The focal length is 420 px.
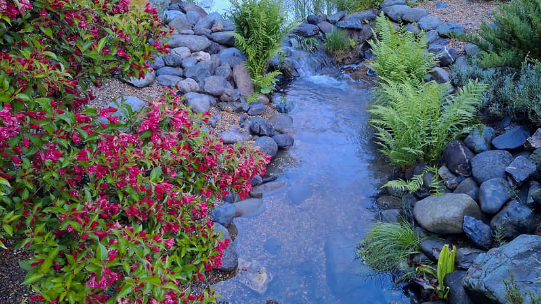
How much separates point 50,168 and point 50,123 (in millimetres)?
237

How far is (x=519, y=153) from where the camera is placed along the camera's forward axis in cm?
443

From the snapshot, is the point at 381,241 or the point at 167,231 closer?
the point at 167,231

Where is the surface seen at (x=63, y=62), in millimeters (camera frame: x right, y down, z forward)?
(-1207, -520, 2498)

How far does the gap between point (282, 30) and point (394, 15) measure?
3.25 metres

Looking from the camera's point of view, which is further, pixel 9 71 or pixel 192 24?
pixel 192 24

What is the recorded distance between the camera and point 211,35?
7672 millimetres

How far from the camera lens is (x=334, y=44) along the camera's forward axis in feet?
29.0

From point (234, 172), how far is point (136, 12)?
4.07 feet

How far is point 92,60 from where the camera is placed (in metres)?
2.70

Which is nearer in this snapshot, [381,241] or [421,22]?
[381,241]

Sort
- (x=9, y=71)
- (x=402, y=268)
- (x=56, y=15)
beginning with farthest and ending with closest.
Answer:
1. (x=402, y=268)
2. (x=56, y=15)
3. (x=9, y=71)

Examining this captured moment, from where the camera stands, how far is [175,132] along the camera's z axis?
263cm

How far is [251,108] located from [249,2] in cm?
180

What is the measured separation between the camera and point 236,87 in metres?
7.20

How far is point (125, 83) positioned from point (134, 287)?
14.8 feet

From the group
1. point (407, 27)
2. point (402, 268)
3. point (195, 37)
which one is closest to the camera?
point (402, 268)

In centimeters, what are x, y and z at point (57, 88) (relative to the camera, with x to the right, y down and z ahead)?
(-114, -34, 229)

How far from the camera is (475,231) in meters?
3.66

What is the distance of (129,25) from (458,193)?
3428 mm

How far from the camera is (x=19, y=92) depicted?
210 centimetres

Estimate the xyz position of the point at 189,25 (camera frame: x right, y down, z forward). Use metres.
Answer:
(-1.47, -2.29, 7.76)

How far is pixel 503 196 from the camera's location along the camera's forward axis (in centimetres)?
388
